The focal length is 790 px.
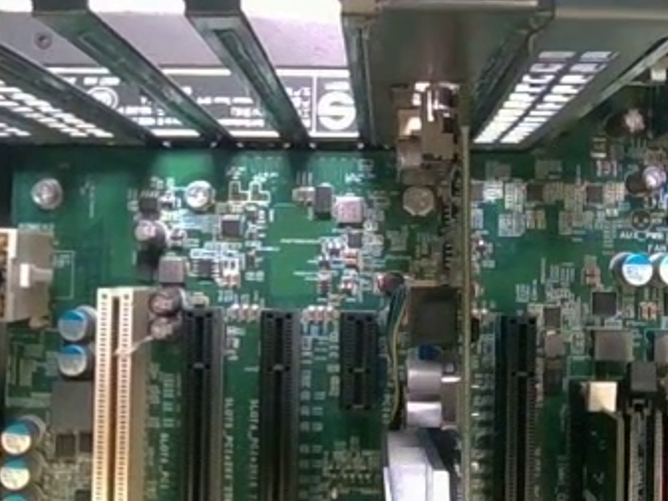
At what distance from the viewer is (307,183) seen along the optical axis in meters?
0.211

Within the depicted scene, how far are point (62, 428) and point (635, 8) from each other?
0.176m

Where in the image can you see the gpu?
[460,273]

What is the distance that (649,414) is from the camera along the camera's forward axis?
199 millimetres

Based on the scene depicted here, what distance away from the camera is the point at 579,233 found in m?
0.206

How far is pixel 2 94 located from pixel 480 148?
0.117 meters

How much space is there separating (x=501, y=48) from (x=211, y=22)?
0.139ft

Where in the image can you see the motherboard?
[295,219]

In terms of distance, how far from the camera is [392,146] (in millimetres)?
209

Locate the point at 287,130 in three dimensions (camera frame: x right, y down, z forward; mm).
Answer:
(-11, -30, 194)

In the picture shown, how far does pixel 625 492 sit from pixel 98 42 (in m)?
0.164

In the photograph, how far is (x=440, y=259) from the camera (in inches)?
8.20

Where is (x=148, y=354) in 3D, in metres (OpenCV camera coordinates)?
(-0.049, 0.027, 0.208)

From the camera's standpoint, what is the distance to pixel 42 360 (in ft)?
0.696

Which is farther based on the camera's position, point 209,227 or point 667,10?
point 209,227

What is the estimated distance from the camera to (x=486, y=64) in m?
0.124

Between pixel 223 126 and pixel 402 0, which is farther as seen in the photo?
pixel 223 126

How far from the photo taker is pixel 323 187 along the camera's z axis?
0.211 meters

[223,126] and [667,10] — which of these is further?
[223,126]
